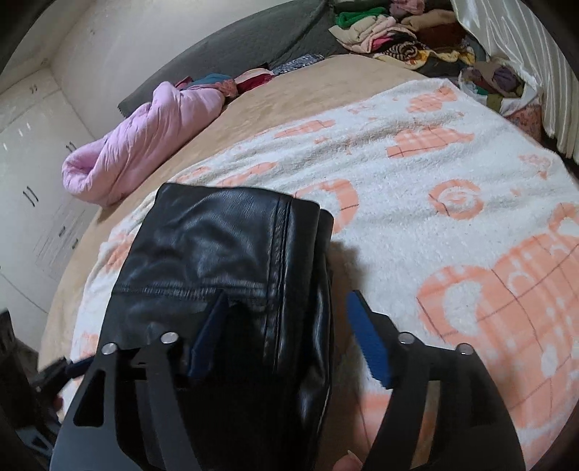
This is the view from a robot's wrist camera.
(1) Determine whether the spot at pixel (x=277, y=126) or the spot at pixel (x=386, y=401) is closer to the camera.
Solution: the spot at pixel (x=386, y=401)
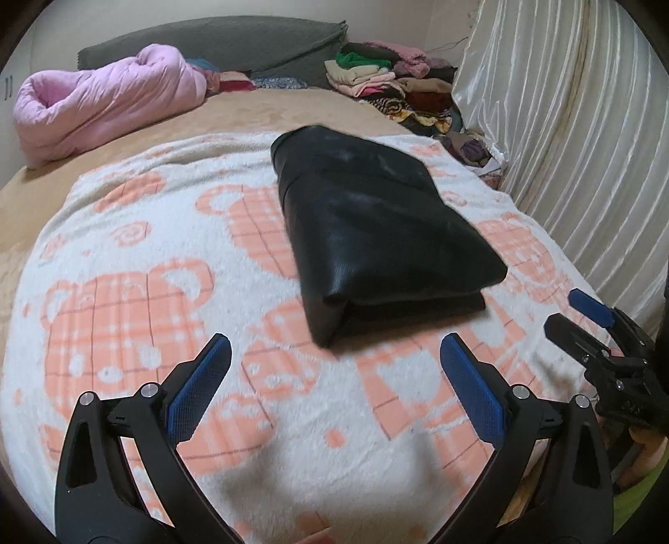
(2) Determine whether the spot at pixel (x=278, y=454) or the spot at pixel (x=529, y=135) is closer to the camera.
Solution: the spot at pixel (x=278, y=454)
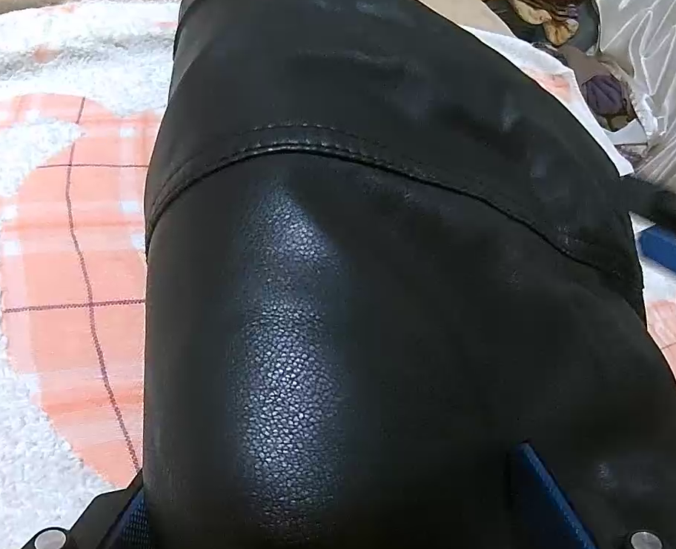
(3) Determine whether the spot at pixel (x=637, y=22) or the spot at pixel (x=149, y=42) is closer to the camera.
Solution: the spot at pixel (x=149, y=42)
